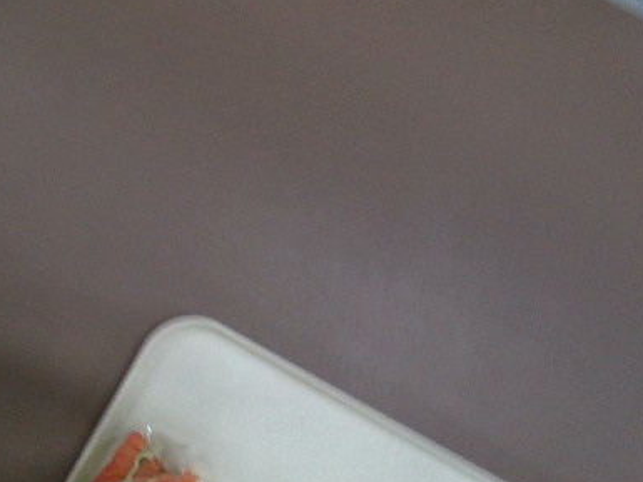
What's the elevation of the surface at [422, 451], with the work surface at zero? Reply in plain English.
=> Measured up from the work surface, the surface at [422, 451] is at 0.0 inches.
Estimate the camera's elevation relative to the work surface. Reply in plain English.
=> The lens's height over the work surface is 16.1 inches.
